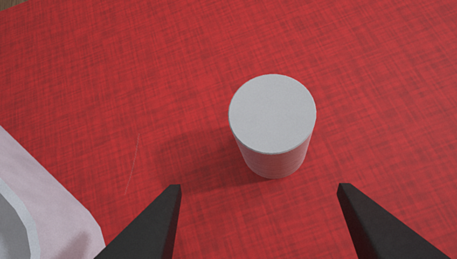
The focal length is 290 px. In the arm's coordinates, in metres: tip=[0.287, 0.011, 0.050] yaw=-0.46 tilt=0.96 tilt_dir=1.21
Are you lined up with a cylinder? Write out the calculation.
Cylinder: pixel (272, 124)
Where the gripper would land if it went straight down: (268, 211)
Offset right in the image ≈ 0.007 m
Offset up in the image ≈ 0.038 m
Image right, in the arm's axes = (cos(yaw), sin(yaw)) = (cos(-0.46), sin(-0.46)) = (0.896, -0.444)
Image up, in the arm's axes = (-sin(yaw), cos(yaw)) = (0.444, 0.896)
Move = offset right * image right + offset up * image up = 0.007 * (0.896, -0.444) + 0.038 * (0.444, 0.896) = (0.023, 0.031) m
Goal = tip + move = (0.287, 0.011) + (0.023, 0.031) = (0.310, 0.042) m
Length of the move = sqrt(0.023^2 + 0.031^2) = 0.039 m
Lined up (within 0.02 m)? 0.039 >= 0.02, so no
